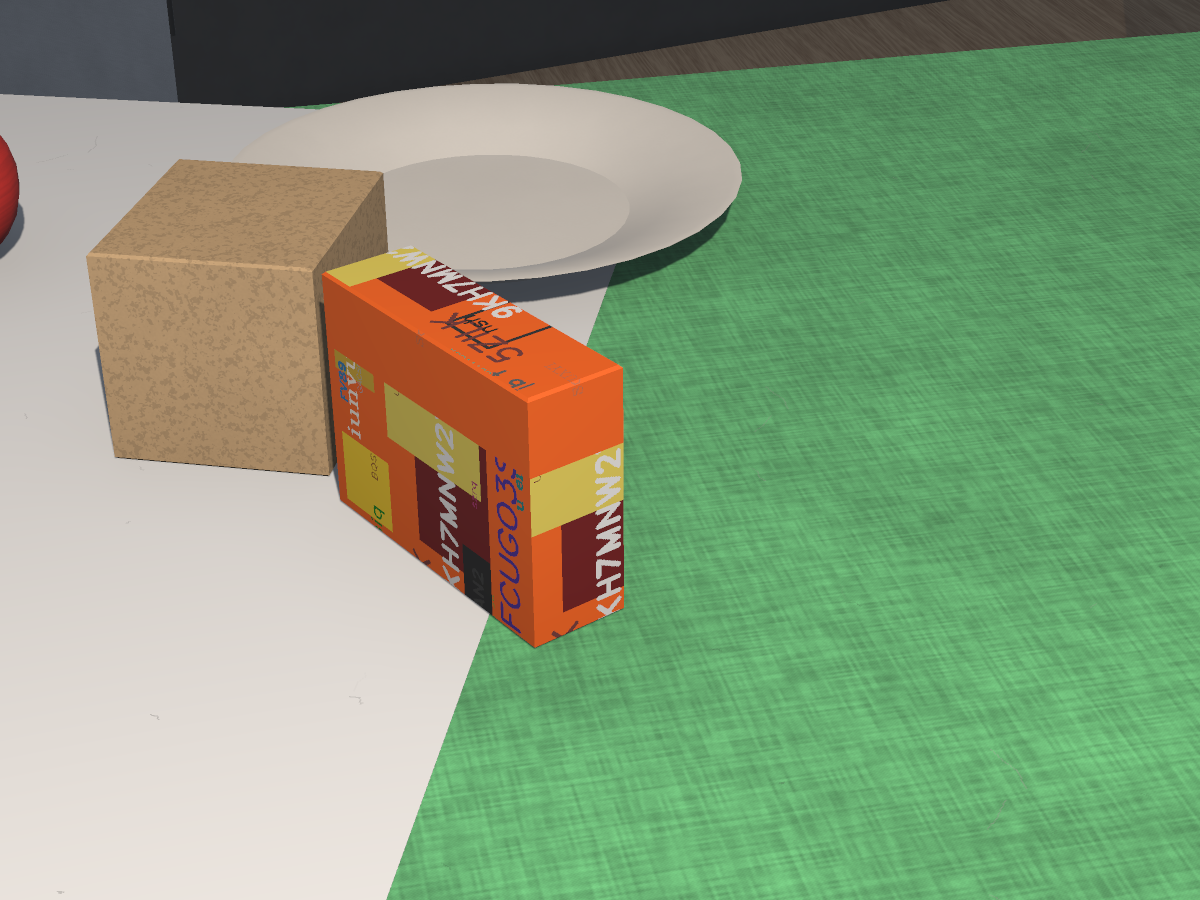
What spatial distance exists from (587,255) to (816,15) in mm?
2953

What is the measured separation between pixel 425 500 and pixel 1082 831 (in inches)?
7.38

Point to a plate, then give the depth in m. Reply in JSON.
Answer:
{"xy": [520, 173], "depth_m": 0.783}

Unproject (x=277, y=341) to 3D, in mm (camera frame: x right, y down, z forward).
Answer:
(-89, -30, 576)

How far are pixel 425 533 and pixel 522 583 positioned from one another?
0.04 meters

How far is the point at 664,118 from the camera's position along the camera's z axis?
0.80 m

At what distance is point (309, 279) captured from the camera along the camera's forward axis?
22.21 inches

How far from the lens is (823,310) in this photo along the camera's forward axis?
27.08 inches

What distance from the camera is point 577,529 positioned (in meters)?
0.51

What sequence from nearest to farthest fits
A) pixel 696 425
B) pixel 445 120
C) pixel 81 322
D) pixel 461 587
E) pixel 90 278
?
1. pixel 461 587
2. pixel 90 278
3. pixel 696 425
4. pixel 81 322
5. pixel 445 120

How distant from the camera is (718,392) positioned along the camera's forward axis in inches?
25.13

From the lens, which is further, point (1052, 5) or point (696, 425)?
point (1052, 5)

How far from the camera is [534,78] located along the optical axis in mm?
3326

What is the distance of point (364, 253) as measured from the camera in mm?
611

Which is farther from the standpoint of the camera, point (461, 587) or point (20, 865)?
point (461, 587)

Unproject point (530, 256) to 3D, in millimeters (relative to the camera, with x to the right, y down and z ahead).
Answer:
(-24, -67, 717)

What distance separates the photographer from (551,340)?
0.51 meters

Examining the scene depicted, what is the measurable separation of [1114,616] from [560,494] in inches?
5.80
